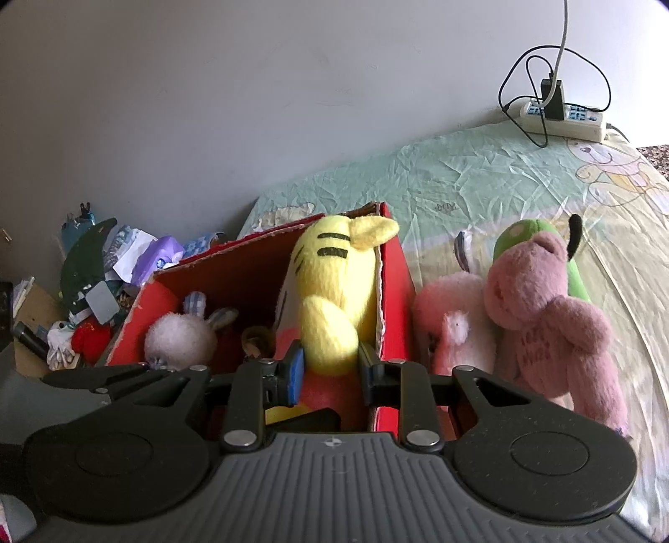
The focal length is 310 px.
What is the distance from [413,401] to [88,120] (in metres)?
0.895

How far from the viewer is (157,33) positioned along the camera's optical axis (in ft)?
1.315

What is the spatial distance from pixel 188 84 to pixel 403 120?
17.23 inches

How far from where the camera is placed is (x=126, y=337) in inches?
10.96

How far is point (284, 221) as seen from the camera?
539 millimetres

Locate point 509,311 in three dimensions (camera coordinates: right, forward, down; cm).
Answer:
(10.7, 16.5, 2.4)

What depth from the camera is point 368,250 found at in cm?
17.9

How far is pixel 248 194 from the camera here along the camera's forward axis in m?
0.677

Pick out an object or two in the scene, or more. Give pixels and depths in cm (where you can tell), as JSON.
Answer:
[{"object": "red cardboard box", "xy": [393, 293]}, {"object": "mauve dog plush", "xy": [552, 318], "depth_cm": 14.6}, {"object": "bed", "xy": [502, 176], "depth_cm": 38.4}, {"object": "pink plush", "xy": [456, 330], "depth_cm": 17.9}, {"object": "power strip", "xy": [569, 120], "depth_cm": 35.0}]

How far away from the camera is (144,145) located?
0.590 metres

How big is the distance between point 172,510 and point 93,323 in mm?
716

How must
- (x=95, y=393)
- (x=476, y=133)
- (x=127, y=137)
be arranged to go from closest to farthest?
(x=95, y=393), (x=476, y=133), (x=127, y=137)

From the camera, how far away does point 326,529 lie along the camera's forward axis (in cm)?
3.4

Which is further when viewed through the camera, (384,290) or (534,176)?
(534,176)

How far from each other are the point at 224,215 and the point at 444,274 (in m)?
0.581

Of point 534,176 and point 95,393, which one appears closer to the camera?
point 95,393

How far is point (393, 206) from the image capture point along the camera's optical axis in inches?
17.37

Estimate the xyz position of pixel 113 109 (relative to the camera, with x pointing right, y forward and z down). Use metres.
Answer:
(-0.521, 0.515, -0.385)
